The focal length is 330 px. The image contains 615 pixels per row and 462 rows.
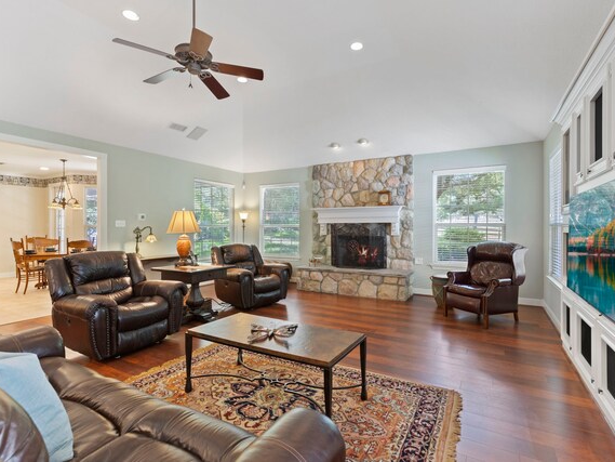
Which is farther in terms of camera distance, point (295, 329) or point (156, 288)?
point (156, 288)

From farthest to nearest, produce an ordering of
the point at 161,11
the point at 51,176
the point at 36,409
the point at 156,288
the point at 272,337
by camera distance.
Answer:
1. the point at 51,176
2. the point at 156,288
3. the point at 161,11
4. the point at 272,337
5. the point at 36,409

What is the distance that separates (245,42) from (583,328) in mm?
4226

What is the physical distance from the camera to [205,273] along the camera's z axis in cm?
433

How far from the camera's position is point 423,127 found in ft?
16.5

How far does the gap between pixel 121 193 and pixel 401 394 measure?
5161mm

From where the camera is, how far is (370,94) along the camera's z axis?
179 inches

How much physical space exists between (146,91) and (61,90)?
93 centimetres

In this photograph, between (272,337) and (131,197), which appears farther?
(131,197)

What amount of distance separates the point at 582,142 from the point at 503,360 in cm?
207

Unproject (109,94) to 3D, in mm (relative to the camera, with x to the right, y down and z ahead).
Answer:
(-2567, -1774, 4363)

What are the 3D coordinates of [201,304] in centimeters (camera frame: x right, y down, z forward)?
(-142, 99, 446)

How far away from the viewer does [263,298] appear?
16.4ft

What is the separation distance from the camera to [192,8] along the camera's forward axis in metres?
2.92

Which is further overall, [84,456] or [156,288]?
[156,288]

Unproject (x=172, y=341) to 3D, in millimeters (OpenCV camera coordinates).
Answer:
(-1469, 1206, 3629)

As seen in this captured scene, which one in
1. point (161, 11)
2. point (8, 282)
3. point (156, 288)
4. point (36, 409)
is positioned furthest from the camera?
point (8, 282)

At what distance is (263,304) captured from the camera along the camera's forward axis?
5.04m

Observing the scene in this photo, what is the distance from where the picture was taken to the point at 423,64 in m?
3.70

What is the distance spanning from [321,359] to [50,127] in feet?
16.4

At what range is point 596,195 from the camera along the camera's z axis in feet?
7.34

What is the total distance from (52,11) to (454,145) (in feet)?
17.7

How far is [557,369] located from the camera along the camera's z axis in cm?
275
